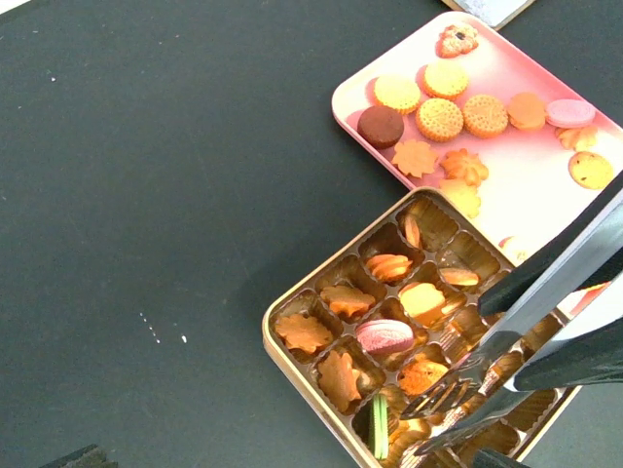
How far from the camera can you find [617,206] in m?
0.130

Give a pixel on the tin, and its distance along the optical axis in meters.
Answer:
(271, 327), 0.295 meters

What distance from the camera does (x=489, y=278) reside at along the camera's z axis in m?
0.337

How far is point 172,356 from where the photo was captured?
12.93 inches

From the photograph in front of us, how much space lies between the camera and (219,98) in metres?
0.423

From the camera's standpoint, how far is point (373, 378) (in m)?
0.295

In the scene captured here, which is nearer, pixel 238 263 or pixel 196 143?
pixel 238 263

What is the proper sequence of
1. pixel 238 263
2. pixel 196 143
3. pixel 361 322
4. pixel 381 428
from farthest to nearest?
pixel 196 143
pixel 238 263
pixel 361 322
pixel 381 428

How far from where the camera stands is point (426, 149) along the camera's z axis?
0.407m

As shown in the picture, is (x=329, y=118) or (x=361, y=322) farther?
(x=329, y=118)

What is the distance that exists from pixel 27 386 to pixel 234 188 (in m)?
0.229

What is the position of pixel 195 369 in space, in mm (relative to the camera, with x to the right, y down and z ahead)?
(-92, 106, 326)

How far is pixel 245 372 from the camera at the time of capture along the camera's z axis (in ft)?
1.082

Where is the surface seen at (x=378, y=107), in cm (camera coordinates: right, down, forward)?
(6.4, -12.2, 41.6)

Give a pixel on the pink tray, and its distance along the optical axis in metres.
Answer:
(528,187), 0.417 metres

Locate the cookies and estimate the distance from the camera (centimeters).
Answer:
[440,119], 42.4 centimeters

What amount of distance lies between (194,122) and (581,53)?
17.33 inches

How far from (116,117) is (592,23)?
0.549 m

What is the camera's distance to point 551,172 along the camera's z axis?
16.81 inches

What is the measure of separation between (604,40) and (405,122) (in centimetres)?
28.1
